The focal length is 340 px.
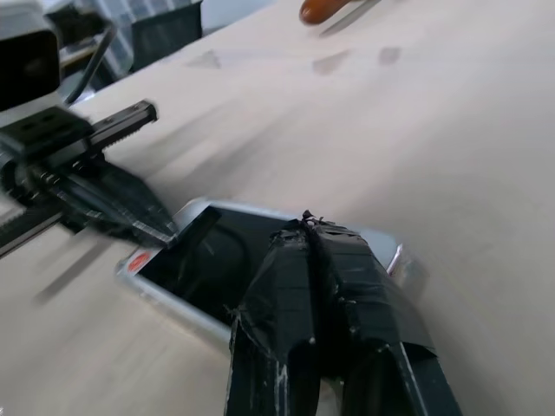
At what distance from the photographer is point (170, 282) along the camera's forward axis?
13.3 cm

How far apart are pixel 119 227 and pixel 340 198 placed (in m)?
0.094

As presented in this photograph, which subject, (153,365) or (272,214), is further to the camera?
(272,214)

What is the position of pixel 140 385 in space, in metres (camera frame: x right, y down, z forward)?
(-0.042, 0.055, 0.106)

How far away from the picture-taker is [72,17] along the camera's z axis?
0.161 metres

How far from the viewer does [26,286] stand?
169mm

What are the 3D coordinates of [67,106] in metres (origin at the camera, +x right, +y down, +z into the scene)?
(-0.105, -0.052, 0.173)

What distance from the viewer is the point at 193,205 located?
0.168 metres

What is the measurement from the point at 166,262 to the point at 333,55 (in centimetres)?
22.9

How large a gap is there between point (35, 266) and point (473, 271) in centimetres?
20.1

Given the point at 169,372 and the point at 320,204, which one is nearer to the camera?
the point at 169,372

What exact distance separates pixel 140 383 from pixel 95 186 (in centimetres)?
8.8

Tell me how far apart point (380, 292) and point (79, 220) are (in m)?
0.146

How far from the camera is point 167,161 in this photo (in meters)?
0.231

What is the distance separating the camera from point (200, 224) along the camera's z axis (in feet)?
0.502

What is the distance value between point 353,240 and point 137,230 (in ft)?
0.320

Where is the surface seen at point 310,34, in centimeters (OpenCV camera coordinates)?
(3.9, -18.2, 35.5)

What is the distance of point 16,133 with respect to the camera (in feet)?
0.506

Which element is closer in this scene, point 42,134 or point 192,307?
point 192,307

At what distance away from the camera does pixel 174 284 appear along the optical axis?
0.132m

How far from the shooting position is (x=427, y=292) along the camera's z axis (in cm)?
9.7
